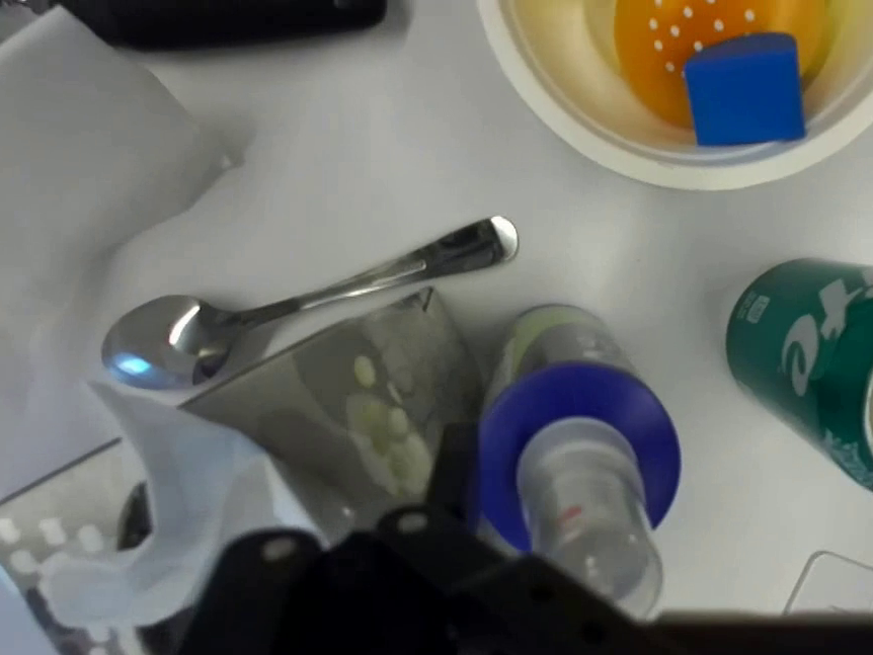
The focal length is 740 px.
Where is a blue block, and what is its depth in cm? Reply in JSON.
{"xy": [741, 77], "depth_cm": 23.8}
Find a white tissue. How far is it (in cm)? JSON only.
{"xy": [220, 497], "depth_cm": 16.2}
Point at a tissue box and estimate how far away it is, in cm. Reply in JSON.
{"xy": [345, 403], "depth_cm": 18.2}
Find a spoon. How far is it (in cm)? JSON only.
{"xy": [170, 340], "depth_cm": 30.6}
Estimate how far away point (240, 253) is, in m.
0.304
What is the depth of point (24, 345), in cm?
30.2
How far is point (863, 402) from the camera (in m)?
0.195
